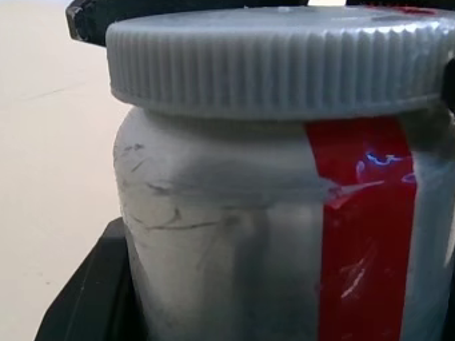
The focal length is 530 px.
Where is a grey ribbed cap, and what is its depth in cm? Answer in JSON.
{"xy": [288, 54], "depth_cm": 6.2}
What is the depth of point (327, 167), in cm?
6.6
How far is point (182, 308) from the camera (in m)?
0.078
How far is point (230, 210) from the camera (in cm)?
6.8
